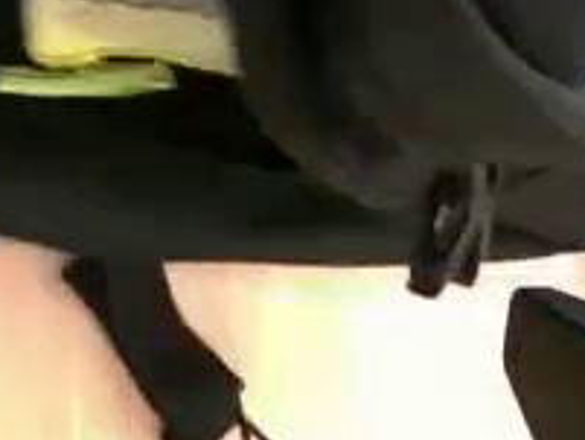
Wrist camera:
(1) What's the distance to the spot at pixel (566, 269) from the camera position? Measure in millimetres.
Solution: About 355 millimetres.
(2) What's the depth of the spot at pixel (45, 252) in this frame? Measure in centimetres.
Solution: Estimated at 24.9 centimetres.
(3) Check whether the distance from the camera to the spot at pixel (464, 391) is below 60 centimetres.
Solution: yes
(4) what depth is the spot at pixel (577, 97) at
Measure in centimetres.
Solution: Depth: 15.7 centimetres.
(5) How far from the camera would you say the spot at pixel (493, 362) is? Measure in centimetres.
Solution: Roughly 33.7 centimetres from the viewpoint.
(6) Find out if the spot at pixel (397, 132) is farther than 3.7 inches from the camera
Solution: yes
